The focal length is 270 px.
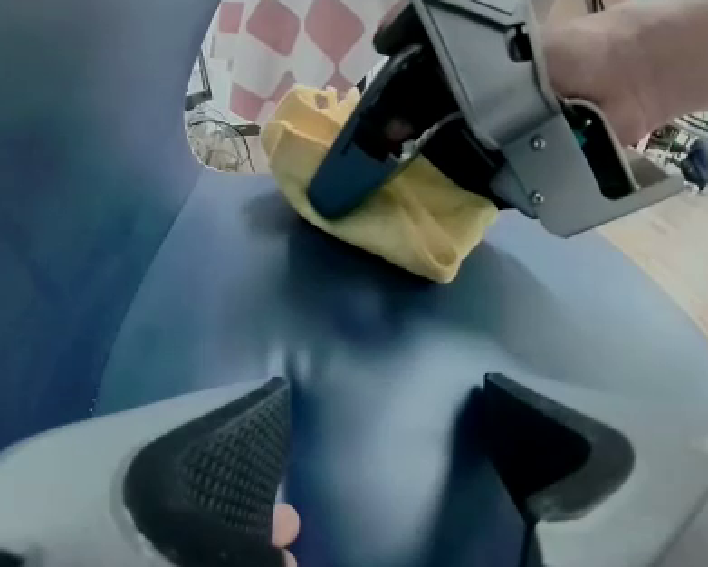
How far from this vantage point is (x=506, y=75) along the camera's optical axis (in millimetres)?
74

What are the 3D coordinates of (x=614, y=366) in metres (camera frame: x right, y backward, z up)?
(0.147, -0.115, -0.054)

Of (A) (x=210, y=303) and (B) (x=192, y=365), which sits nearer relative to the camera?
(B) (x=192, y=365)

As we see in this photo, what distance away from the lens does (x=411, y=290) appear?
0.16m

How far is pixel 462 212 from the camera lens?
14.2 centimetres

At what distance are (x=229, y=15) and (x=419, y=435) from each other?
69.9cm

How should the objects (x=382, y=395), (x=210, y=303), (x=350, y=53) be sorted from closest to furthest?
(x=382, y=395)
(x=210, y=303)
(x=350, y=53)

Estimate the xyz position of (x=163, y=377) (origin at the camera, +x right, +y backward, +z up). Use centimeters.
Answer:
(-8.8, -11.5, -4.5)

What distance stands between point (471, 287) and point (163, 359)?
0.17 meters

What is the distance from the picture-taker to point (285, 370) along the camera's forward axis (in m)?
0.12

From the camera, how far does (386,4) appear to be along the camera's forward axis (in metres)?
0.24

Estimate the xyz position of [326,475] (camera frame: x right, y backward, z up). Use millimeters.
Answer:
(-12, -94, -72)

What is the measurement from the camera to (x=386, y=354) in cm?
13.0

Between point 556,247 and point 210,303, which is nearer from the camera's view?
point 210,303

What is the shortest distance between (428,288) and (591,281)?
0.436ft

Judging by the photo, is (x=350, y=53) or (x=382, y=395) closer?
(x=382, y=395)

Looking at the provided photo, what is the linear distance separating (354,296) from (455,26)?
5.38 inches

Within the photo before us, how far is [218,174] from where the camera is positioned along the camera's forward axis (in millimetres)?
244

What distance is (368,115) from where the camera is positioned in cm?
11.1

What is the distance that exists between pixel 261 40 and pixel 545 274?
470mm

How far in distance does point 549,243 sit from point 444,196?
0.12 metres

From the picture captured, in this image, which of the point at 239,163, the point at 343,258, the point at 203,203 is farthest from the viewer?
the point at 239,163

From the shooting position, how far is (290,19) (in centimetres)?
28.5
